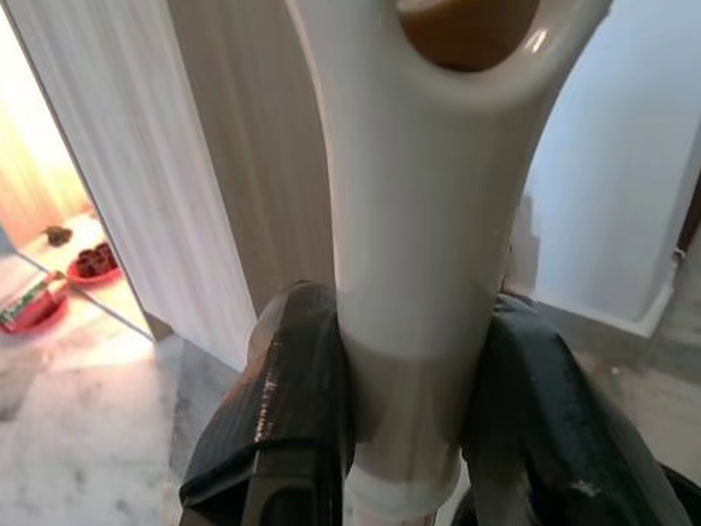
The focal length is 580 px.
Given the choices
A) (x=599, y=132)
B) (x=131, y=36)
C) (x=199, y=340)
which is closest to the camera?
(x=131, y=36)

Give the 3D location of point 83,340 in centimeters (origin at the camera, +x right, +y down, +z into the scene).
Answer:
(-57.8, 16.9, 126.2)

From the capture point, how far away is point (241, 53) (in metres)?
0.691

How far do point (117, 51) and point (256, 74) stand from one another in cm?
16.7

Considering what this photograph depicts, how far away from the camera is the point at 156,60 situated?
2.171 feet

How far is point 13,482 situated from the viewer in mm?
986

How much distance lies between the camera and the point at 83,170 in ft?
3.180

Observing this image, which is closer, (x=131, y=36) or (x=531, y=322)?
(x=531, y=322)

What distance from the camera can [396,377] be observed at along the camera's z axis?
7.7 centimetres

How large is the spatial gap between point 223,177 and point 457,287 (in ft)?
2.261

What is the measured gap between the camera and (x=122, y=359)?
120.0 cm

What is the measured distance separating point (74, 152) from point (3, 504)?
1.931ft

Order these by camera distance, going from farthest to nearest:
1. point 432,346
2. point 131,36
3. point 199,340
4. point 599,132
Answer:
point 199,340 → point 599,132 → point 131,36 → point 432,346

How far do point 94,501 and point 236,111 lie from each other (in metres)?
0.670

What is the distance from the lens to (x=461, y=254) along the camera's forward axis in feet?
0.215

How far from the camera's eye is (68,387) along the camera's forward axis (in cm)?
115.5

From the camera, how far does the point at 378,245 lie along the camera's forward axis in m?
0.065

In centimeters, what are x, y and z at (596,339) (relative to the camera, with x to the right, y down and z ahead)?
(44.0, 13.7, 102.6)

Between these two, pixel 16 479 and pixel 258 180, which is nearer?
pixel 258 180

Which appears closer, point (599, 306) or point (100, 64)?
point (100, 64)

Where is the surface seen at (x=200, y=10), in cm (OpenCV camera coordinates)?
(-16.1, -27.1, 63.2)

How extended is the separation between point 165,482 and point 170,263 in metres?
0.357

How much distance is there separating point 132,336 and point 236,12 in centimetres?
81.2
